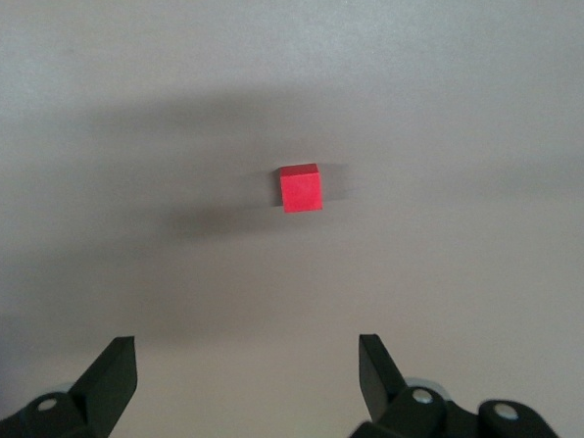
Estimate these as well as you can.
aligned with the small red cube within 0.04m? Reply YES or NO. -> NO
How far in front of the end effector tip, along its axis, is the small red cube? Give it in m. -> around 0.186m
